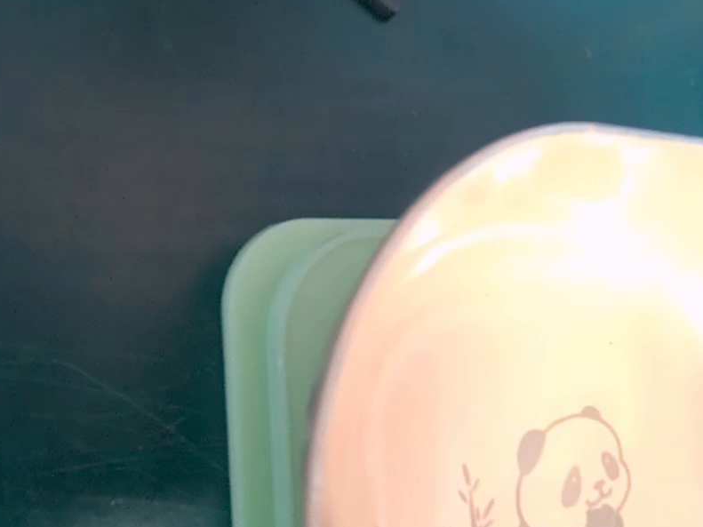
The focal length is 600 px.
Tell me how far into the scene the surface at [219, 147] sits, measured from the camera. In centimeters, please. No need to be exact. 13 centimeters
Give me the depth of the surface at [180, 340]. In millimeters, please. 129 millimeters
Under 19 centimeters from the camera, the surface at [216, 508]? Yes
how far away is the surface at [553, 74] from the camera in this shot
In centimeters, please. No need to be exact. 18 centimeters
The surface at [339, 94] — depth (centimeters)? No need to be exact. 15 centimeters
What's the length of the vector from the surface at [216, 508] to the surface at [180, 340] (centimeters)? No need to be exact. 4 centimeters
